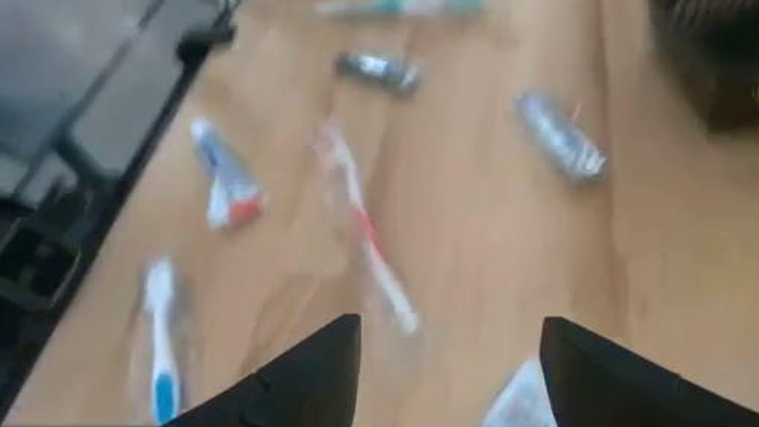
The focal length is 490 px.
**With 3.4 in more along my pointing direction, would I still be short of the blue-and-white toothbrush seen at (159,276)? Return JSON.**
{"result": true}

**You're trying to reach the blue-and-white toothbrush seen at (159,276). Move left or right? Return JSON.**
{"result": "left"}

